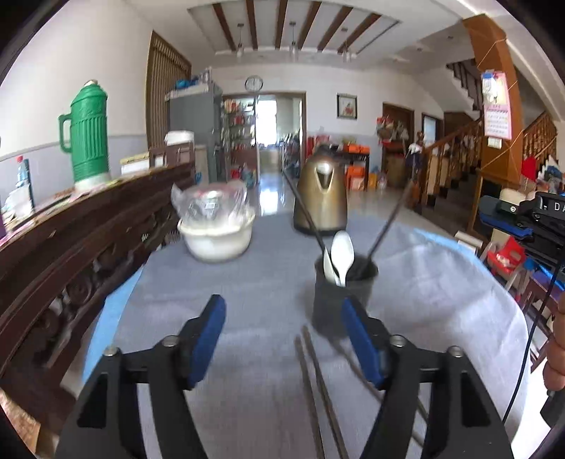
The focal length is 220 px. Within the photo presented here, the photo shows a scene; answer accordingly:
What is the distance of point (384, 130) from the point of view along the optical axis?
4.011m

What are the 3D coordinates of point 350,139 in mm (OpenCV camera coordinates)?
(1486, -2247, 4155)

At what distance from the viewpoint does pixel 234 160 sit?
419.6cm

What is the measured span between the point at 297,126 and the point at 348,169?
148.1cm

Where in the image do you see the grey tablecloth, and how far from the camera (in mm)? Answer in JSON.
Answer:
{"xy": [247, 275], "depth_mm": 416}

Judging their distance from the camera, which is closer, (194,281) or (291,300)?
(291,300)

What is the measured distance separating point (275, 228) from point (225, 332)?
0.390m

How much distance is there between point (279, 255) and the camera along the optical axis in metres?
0.490

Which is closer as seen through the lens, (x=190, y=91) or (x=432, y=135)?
(x=190, y=91)

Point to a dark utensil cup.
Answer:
[341,297]

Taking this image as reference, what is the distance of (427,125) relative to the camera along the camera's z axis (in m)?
3.997

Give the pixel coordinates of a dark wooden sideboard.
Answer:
(81,226)

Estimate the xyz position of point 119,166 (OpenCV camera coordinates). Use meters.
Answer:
(-1.462, -0.688, 1.455)

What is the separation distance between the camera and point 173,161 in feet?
4.402

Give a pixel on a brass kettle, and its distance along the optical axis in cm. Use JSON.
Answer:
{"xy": [320, 191], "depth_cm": 52.9}

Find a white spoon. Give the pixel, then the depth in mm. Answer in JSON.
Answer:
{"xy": [341, 256], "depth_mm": 283}

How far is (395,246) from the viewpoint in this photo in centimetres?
51.7

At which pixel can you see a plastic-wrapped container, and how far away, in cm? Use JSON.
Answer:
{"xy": [215, 226], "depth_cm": 41.9}

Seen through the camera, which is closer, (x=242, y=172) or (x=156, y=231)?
(x=156, y=231)

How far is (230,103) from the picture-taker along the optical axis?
3734 millimetres

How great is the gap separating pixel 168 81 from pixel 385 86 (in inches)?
173.48

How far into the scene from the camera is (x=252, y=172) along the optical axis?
4248mm

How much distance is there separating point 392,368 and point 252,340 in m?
0.243
